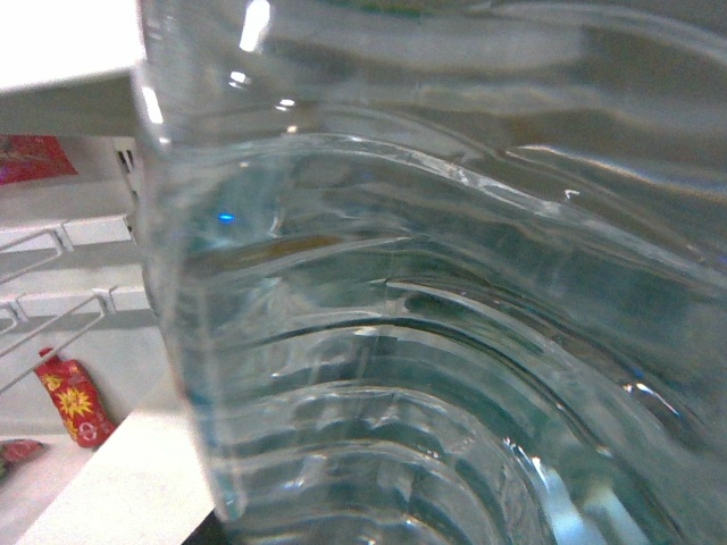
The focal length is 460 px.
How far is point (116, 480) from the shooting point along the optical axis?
344 mm

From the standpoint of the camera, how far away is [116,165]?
20.92 inches

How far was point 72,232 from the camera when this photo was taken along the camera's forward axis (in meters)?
0.547

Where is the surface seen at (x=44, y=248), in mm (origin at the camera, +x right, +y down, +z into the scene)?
(-409, -43, 564)

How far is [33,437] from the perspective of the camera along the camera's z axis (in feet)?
2.547

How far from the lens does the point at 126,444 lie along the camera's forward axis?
1.246 ft

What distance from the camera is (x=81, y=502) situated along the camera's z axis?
331mm

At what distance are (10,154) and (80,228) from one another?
10.1 cm

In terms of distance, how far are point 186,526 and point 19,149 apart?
423 millimetres

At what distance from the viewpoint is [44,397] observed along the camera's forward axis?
0.745 metres

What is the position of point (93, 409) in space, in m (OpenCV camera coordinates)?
(-0.440, 0.201, 0.713)

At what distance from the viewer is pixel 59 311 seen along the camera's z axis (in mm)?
607

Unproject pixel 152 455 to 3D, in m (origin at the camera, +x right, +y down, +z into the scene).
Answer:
(-0.176, 0.139, 0.362)

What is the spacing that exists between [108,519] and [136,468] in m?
0.044

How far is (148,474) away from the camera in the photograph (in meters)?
0.345
